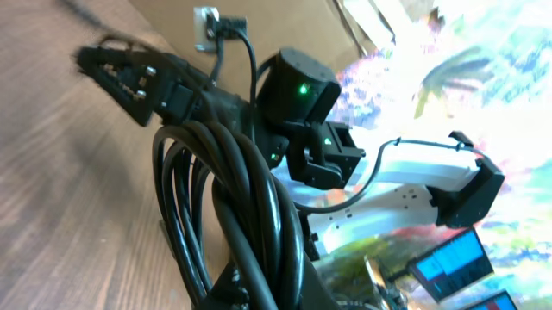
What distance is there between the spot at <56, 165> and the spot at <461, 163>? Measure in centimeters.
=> 51.9 cm
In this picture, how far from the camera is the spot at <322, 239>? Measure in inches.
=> 17.2 in
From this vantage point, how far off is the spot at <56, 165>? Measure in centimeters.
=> 34.0 cm
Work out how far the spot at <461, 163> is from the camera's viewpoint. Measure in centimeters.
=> 37.5 cm
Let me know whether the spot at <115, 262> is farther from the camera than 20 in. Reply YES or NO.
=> NO
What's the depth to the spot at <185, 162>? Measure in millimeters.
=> 123 mm
